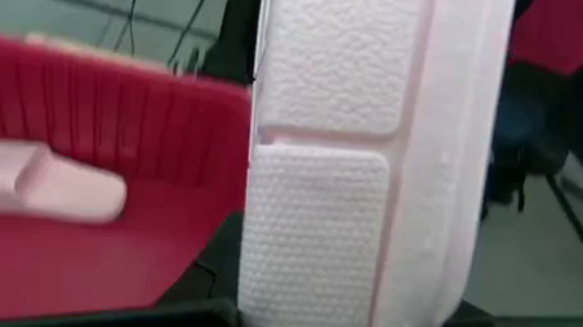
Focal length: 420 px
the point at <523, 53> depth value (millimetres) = 1857
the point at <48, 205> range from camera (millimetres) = 514
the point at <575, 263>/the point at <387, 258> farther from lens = point at <575, 263>
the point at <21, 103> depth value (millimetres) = 510
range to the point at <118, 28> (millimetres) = 2260
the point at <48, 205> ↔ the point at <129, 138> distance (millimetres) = 136
